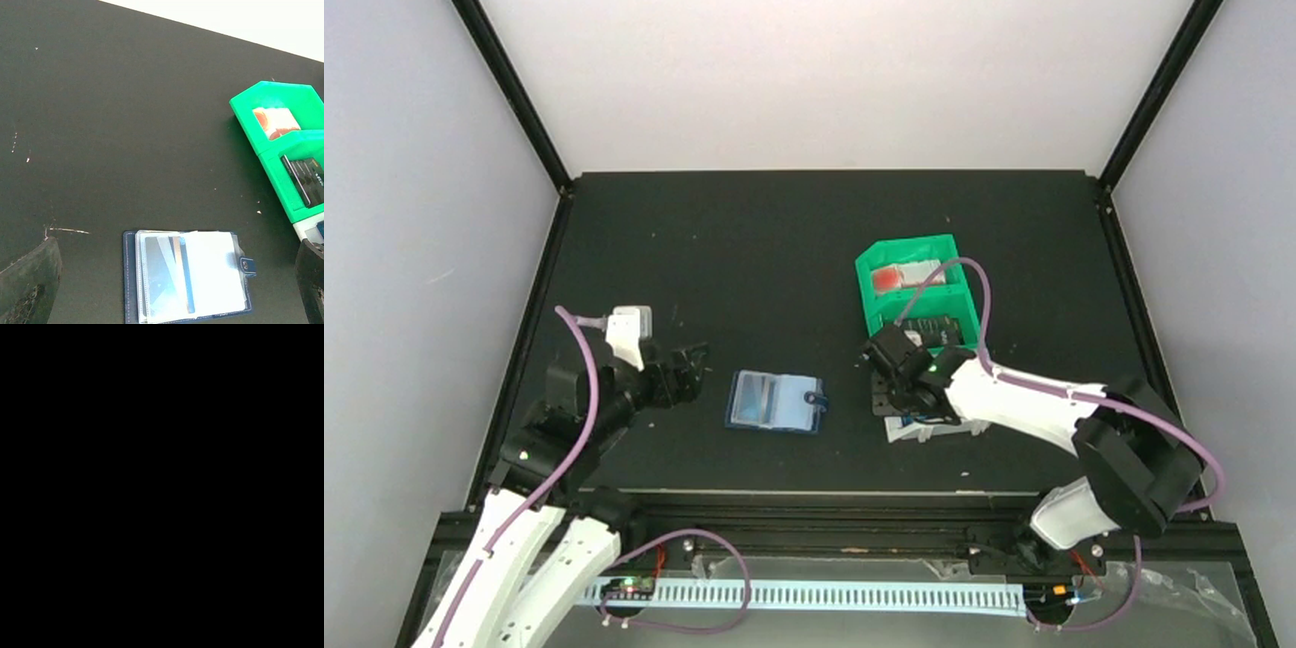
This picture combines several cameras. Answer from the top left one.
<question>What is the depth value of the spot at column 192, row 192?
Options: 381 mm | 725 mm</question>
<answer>381 mm</answer>
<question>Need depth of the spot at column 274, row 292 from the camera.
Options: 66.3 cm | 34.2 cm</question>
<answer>34.2 cm</answer>
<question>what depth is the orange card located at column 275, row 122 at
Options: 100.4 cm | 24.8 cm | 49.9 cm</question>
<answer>49.9 cm</answer>
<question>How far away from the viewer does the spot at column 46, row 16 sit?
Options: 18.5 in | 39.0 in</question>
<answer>18.5 in</answer>
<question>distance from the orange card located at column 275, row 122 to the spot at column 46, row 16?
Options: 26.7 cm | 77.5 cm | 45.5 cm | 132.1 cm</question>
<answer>45.5 cm</answer>
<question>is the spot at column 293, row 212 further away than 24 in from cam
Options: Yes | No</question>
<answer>No</answer>
